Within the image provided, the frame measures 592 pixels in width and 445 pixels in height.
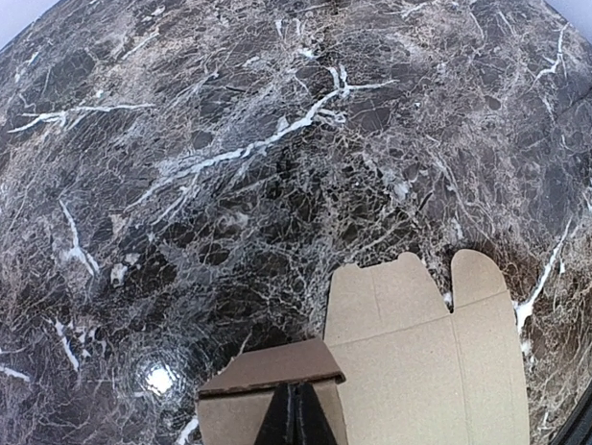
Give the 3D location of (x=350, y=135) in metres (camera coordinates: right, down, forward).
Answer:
(0.039, -0.063, 0.229)

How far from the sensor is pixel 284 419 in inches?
2.74

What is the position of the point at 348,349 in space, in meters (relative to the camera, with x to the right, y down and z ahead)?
(0.033, 0.078, 0.191)

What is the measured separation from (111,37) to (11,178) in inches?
6.55

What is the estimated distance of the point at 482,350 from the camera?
19.0cm

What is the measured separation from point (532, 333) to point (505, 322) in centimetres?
3.2

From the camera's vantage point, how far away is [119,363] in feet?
0.604

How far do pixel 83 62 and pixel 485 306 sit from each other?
1.321 ft

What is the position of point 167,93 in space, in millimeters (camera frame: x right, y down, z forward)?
(-103, -103, 237)

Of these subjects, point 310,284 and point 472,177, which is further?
point 472,177

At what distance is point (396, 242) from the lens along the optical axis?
0.688ft

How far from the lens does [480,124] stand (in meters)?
0.237

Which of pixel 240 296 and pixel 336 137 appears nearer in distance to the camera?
pixel 240 296

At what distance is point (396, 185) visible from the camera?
0.722 feet

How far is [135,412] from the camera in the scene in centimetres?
17.6

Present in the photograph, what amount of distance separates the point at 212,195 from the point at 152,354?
113 mm

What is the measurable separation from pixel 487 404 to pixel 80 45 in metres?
0.479

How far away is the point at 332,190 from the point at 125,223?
0.477ft

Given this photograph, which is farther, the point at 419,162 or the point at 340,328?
the point at 419,162

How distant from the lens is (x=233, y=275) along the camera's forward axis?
0.202m

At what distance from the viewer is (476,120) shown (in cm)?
23.8
